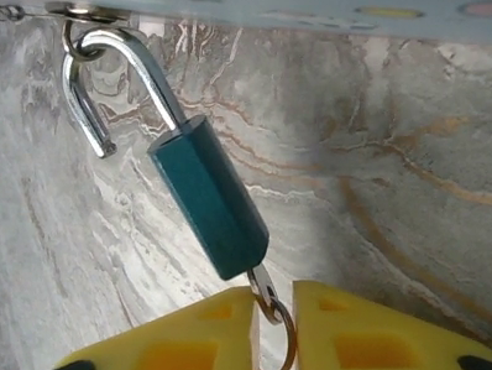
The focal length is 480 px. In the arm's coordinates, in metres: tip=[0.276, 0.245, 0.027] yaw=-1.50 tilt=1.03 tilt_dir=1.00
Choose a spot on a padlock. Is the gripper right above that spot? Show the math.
Padlock: at (205, 194)
Where the gripper would land: (276, 307)
Error right in the picture ≈ 0.004 m
Error up in the picture ≈ 0.023 m
Picture right, in the arm's axes = (cos(yaw), sin(yaw)) = (cos(-1.50), sin(-1.50)) = (0.071, -0.997)
Picture up, in the arm's axes = (-sin(yaw), cos(yaw)) = (0.997, 0.071)
Move = error right × picture right + error up × picture up = 0.004 × (0.071, -0.997) + 0.023 × (0.997, 0.071) = (0.023, -0.002) m
New position = tip + move = (0.276, 0.245) + (0.023, -0.002) = (0.299, 0.243) m
Length of the move = √(0.023² + (-0.002)²) = 0.023 m
Lined up (within 0.02 m)? 0.023 ≥ 0.02, so no
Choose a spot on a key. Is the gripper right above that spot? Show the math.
Key: at (265, 287)
Where the gripper would land: (276, 307)
Error right in the picture ≈ 0.002 m
Error up in the picture ≈ 0.005 m
Picture right, in the arm's axes = (cos(yaw), sin(yaw)) = (cos(-1.50), sin(-1.50)) = (0.071, -0.997)
Picture up, in the arm's axes = (-sin(yaw), cos(yaw)) = (0.997, 0.071)
Move = error right × picture right + error up × picture up = 0.002 × (0.071, -0.997) + 0.005 × (0.997, 0.071) = (0.005, -0.002) m
New position = tip + move = (0.276, 0.245) + (0.005, -0.002) = (0.281, 0.243) m
Length of the move = √(0.005² + (-0.002)²) = 0.005 m
Lined up (within 0.02 m)? 0.005 < 0.02, so yes
